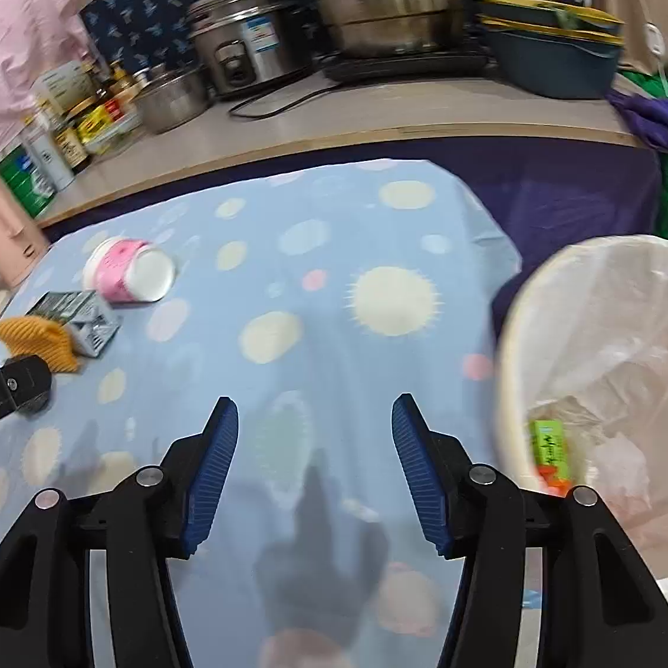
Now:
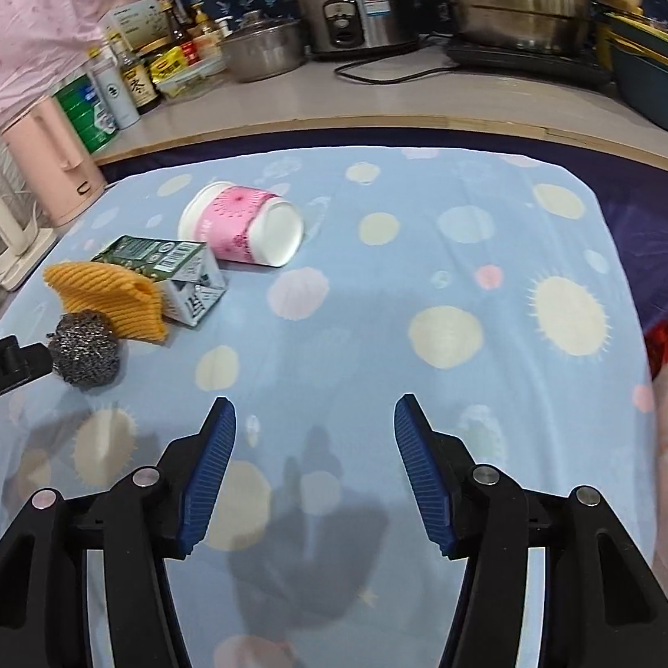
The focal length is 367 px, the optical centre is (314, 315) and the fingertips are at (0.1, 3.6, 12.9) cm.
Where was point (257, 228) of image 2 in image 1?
[131, 274]
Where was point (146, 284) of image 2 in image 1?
[55, 328]
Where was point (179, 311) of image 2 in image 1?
[83, 345]
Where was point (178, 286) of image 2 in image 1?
[78, 326]
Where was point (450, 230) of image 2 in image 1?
[288, 245]
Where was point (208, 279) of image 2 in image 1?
[103, 318]
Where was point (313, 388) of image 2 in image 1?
[171, 392]
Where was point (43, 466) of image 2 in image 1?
[3, 484]
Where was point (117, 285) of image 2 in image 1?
[36, 331]
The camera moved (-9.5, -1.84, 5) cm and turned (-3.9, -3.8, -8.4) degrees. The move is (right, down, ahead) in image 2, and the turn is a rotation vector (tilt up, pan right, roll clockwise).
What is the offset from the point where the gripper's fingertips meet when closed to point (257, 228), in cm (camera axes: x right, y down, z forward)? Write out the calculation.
In image 1: (131, 274)
Lens distortion: too large to triangulate
Estimated depth ≈ 25.1 cm
Right of the camera ≈ -4.0 cm
Down from the camera ≈ -6.1 cm
Offset = (right, down, depth) - fingertips = (-4.0, -6.1, 25.1) - (0.1, 3.6, 12.9) = (-4.1, -9.7, 12.2) cm
Between the fingers? no
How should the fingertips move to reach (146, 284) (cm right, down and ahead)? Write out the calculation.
In image 1: (55, 328)
Lens distortion: too large to triangulate
Estimated depth ≈ 22.7 cm
Right of the camera ≈ -11.3 cm
Down from the camera ≈ -2.1 cm
Offset = (right, down, depth) - fingertips = (-11.3, -2.1, 22.7) - (0.1, 3.6, 12.9) = (-11.4, -5.7, 9.8) cm
Between the fingers? no
